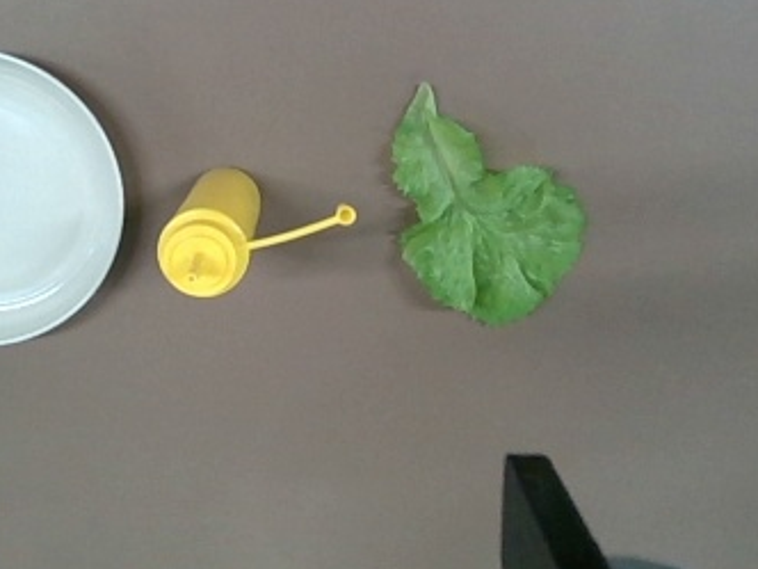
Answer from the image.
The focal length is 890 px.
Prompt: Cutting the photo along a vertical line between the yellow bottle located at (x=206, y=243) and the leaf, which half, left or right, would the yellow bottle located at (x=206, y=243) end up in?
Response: left

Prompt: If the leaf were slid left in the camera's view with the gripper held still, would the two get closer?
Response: yes

